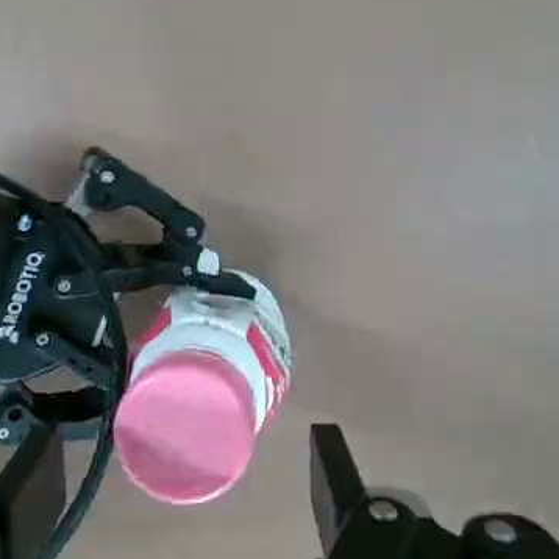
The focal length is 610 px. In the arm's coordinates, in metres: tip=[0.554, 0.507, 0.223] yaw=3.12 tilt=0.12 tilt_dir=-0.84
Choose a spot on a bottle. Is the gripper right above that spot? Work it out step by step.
Bottle: at (210, 375)
Where the gripper would land: (200, 418)
Offset right in the picture ≈ 0.002 m
Offset up in the picture ≈ 0.012 m
Picture right, in the arm's axes = (cos(yaw), sin(yaw)) = (cos(3.12), sin(3.12)) = (-1.000, 0.022)
Picture up, in the arm's axes = (-sin(yaw), cos(yaw)) = (-0.022, -1.000)
Move = offset right · picture right + offset up · picture up = 0.002 · (-1.000, 0.022) + 0.012 · (-0.022, -1.000) = (-0.002, -0.012) m
Goal = tip + move = (0.554, 0.507) + (-0.002, -0.012) = (0.552, 0.495) m
Distance to move = √((-0.002)² + (-0.012)²) = 0.012 m
Lined up (within 0.02 m)? 0.012 < 0.02, so yes
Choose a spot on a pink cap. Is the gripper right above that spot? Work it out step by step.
Pink cap: at (185, 423)
Where the gripper would land: (200, 418)
Offset right in the picture ≈ -0.005 m
Offset up in the picture ≈ -0.001 m
Picture right, in the arm's axes = (cos(yaw), sin(yaw)) = (cos(3.12), sin(3.12)) = (-1.000, 0.022)
Picture up, in the arm's axes = (-sin(yaw), cos(yaw)) = (-0.022, -1.000)
Move = offset right · picture right + offset up · picture up = -0.005 · (-1.000, 0.022) + (-0.001) · (-0.022, -1.000) = (0.005, 0.001) m
Goal = tip + move = (0.554, 0.507) + (0.005, 0.001) = (0.559, 0.508) m
Distance to move = √(0.005² + 0.001²) = 0.005 m
Lined up (within 0.02 m)? 0.005 < 0.02, so yes
